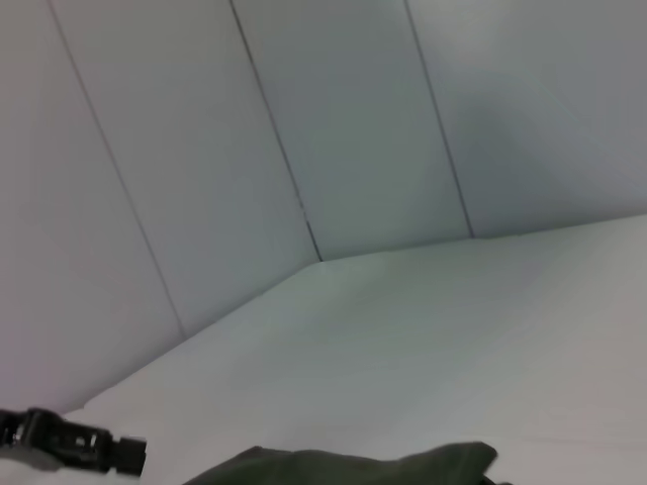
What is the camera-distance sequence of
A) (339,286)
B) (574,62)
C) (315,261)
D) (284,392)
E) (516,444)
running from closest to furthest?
1. (516,444)
2. (284,392)
3. (574,62)
4. (339,286)
5. (315,261)

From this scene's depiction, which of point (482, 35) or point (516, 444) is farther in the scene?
point (482, 35)

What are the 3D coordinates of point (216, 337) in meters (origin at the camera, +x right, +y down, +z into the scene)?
(-0.191, 0.159, 1.041)

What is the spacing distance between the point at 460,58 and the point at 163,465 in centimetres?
74.2

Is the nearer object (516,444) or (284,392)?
(516,444)

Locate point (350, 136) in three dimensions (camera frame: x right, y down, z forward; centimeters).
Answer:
(4.1, -21.1, 119.5)

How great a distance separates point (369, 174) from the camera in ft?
3.931

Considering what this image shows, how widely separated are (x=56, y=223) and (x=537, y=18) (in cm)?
78.5

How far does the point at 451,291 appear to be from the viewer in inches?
33.82

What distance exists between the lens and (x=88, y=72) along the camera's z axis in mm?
1028

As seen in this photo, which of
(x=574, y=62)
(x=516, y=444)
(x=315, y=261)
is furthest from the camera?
(x=315, y=261)

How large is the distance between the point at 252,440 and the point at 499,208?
62.0cm

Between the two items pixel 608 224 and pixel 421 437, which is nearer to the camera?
pixel 421 437

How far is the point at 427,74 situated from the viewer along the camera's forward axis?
103.8 cm

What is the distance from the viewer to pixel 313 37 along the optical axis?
116.5cm

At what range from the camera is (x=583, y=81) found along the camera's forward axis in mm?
885

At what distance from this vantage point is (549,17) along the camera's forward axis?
88.3 cm

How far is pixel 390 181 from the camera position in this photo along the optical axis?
3.841ft

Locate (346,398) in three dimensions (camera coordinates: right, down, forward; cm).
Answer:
(1.8, 16.0, 63.6)

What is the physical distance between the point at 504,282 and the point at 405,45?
0.460 metres

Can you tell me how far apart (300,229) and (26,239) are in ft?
1.905

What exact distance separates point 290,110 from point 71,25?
0.436m

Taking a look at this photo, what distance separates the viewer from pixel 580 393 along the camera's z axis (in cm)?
50.1
